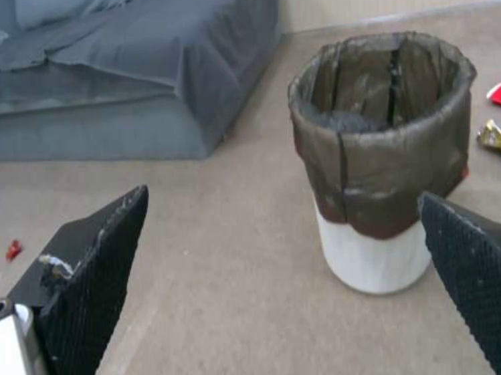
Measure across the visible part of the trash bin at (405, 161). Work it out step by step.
Physical span ≈ 22.1 cm
Edges: (306, 170), (468, 156)
Apparent span = √((468 − 306)² + (170 − 156)²) = 163 px
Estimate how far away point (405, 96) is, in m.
0.57
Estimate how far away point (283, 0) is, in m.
1.46
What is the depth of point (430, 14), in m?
1.24
